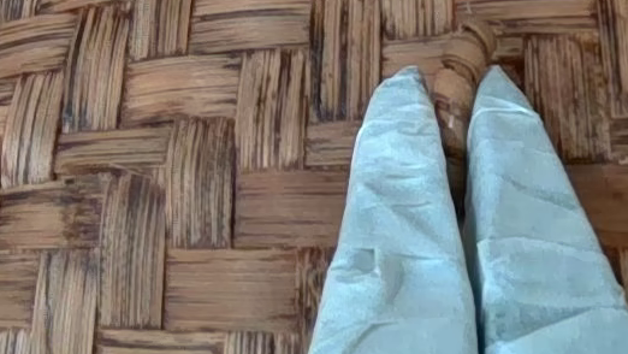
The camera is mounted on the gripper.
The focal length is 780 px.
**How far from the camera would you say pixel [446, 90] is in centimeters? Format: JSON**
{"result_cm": 13.2}

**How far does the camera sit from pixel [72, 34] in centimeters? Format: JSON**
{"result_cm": 19.1}

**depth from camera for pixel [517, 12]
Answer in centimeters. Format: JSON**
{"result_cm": 15.5}

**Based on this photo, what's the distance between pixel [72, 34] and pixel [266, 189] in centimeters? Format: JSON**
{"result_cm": 7.1}

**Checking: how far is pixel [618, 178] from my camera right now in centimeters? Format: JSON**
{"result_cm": 13.8}

